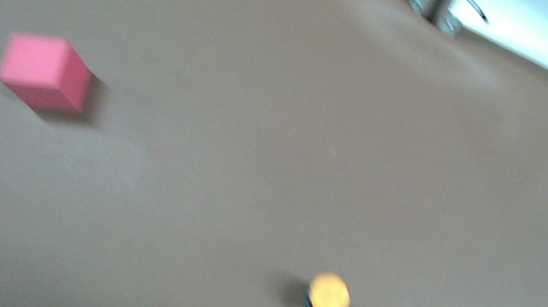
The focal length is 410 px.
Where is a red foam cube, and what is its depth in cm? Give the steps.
Location: (42, 69)
Opposite edges: (40, 108), (49, 37)
Apparent size = sqrt((49 - 40)^2 + (108 - 37)^2) = 72 px
Actual size ≈ 8.3 cm
Depth = focal length * actual size / apparent size = 410 * 8.3 / 72 = 47.3 cm
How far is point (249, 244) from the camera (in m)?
0.478
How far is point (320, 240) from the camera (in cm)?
49.0
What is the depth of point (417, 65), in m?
0.583
